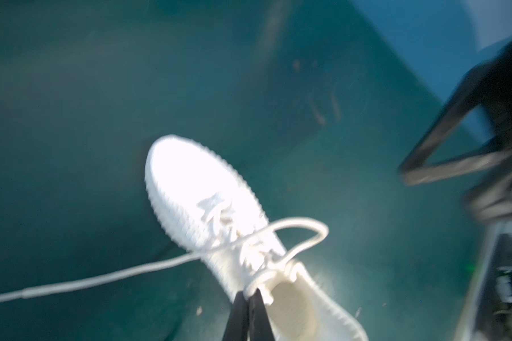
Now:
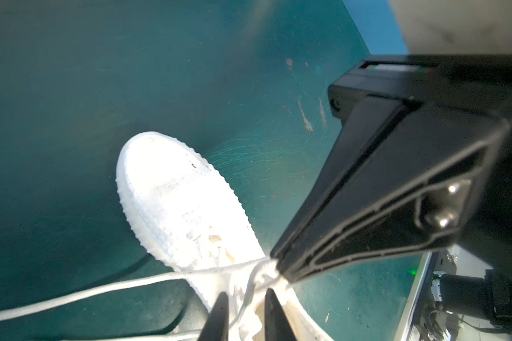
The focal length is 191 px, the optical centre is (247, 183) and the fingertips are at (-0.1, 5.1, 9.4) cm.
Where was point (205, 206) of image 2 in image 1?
[218, 195]
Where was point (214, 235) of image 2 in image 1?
[225, 217]
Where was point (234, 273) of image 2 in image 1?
[243, 248]
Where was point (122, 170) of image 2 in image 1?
[149, 169]
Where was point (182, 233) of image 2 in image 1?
[197, 216]
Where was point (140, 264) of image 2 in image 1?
[166, 251]
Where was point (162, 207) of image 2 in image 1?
[181, 196]
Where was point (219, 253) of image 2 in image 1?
[230, 233]
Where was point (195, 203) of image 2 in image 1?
[209, 192]
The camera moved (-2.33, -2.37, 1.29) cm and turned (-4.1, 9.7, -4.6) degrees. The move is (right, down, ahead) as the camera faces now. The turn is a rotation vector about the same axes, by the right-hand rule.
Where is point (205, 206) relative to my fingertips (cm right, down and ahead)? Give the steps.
Same point in image 1: (218, 195)
Lens distortion: small
Without the rotation = (218, 195) rotated by (4.1, -9.7, 4.6) degrees = (183, 178)
Disparity in y = 178 - 206 = -28 px
Pixels from centre = 178 - 183 = -5 px
Depth = (focal length * move down - pixels from centre * move ahead) / disparity = (191 * (-2.37) - (-5) * 1.29) / (-28) = (-452.67 - (-6.45)) / (-28) = -446.22 / (-28) = 15.9 cm
Right of the camera = (x - centre x) * depth / focal length = (205 - 247) * 15.9 / 191 = -3.5 cm
Down from the camera = (y - centre y) * depth / focal length = (206 - 183) * 15.9 / 191 = 1.9 cm
Offset = (right, down, depth) - fingertips = (-3.5, 1.9, 15.9) - (-0.1, 5.1, 9.4) = (-3.4, -3.2, 6.5) cm
Between the fingers? no
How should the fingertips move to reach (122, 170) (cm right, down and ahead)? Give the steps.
Same point in image 1: (149, 169)
Lens distortion: small
Without the rotation = (149, 169) rotated by (4.1, -9.7, 4.6) degrees = (105, 143)
Disparity in y = 143 - 170 = -27 px
Pixels from centre = 143 - 183 = -40 px
Depth = (focal length * move down - pixels from centre * move ahead) / disparity = (191 * (-2.37) - (-40) * 1.29) / (-27) = (-452.67 - (-51.6)) / (-27) = -401.07 / (-27) = 14.9 cm
Right of the camera = (x - centre x) * depth / focal length = (122 - 247) * 14.9 / 191 = -9.8 cm
Down from the camera = (y - centre y) * depth / focal length = (170 - 183) * 14.9 / 191 = -1.0 cm
Offset = (right, down, depth) - fingertips = (-9.8, -1.0, 14.9) - (-0.1, 5.1, 9.4) = (-9.7, -6.1, 5.5) cm
Between the fingers? no
